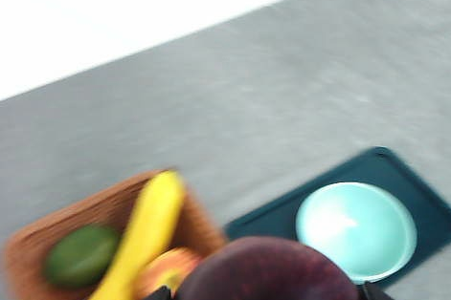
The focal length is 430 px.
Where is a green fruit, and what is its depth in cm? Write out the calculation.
Location: (81, 255)
Opposite edges: (59, 287), (101, 224)
Apparent size = sqrt((101 - 59)**2 + (287 - 224)**2) = 76 px
Real size ~ 7.3 cm
Distance from the camera = focal length * real size / apparent size = 430 * 7.3 / 76 = 41.3 cm
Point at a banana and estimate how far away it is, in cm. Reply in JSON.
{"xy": [141, 239], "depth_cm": 44.2}
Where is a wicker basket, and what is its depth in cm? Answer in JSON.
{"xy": [27, 260], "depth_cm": 44.3}
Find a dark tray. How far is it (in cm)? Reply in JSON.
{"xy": [437, 215], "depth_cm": 55.0}
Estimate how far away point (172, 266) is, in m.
0.412
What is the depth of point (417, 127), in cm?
64.0
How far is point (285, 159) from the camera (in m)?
0.598
